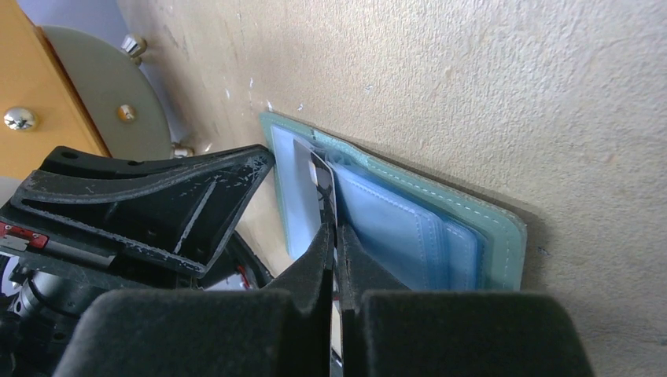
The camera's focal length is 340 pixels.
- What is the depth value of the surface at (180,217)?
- 195 millimeters
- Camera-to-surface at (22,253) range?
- 159 millimeters
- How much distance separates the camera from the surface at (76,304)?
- 192 millimeters
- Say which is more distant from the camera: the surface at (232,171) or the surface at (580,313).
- The surface at (232,171)
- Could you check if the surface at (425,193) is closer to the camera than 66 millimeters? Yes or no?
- No
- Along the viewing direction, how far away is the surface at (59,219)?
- 166 millimeters
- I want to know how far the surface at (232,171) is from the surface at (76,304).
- 116 millimeters
